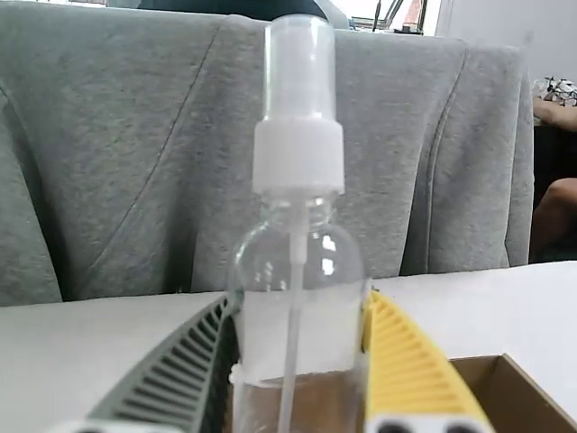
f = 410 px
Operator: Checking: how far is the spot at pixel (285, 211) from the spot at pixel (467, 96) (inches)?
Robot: 12.3 in
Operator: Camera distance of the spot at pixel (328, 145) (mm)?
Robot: 105 mm
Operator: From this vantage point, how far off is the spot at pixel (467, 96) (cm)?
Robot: 35.5 cm
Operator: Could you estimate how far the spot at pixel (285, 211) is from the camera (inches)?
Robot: 4.2 in
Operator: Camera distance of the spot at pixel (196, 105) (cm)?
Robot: 31.0 cm
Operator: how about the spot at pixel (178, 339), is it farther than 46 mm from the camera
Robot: yes
